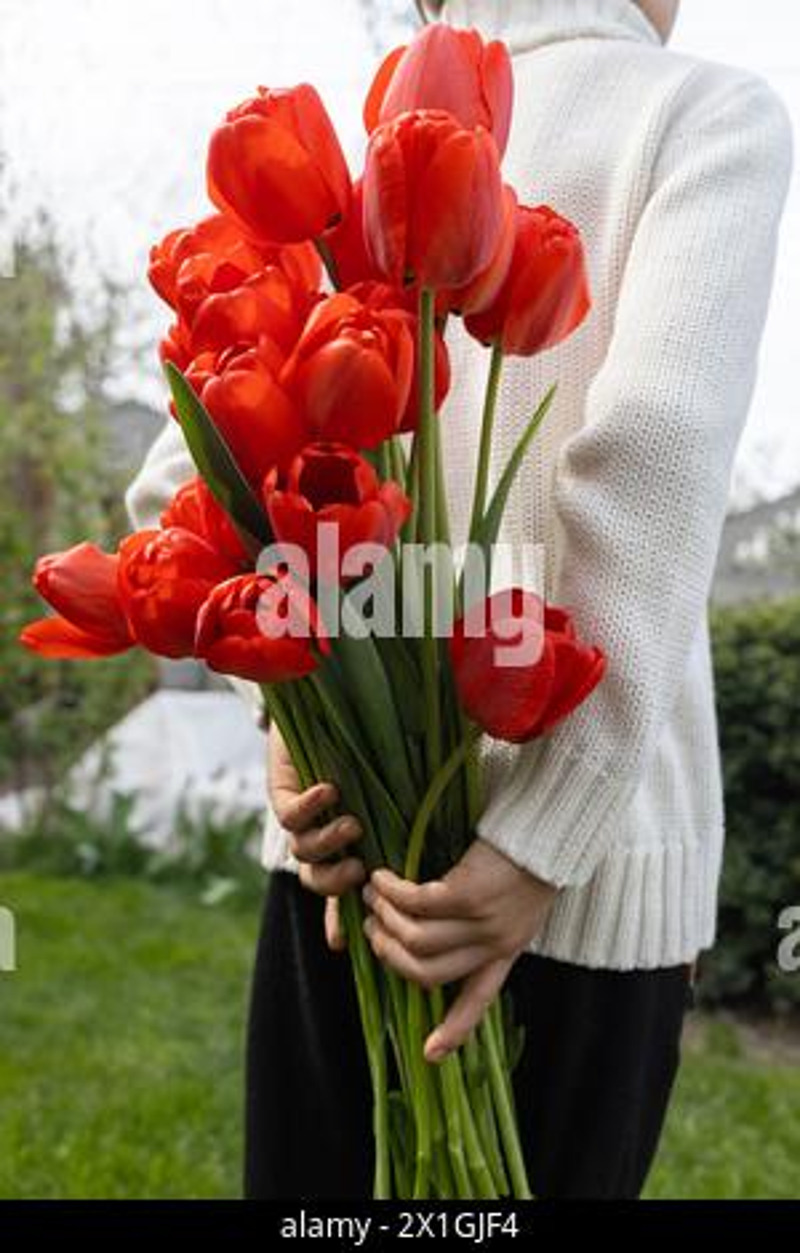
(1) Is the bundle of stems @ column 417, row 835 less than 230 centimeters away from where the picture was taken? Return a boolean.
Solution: true
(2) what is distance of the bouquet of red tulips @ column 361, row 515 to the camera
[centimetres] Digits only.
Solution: 110.2
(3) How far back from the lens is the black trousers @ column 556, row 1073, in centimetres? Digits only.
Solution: 142.7
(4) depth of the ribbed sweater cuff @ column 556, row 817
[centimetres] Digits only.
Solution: 124.4
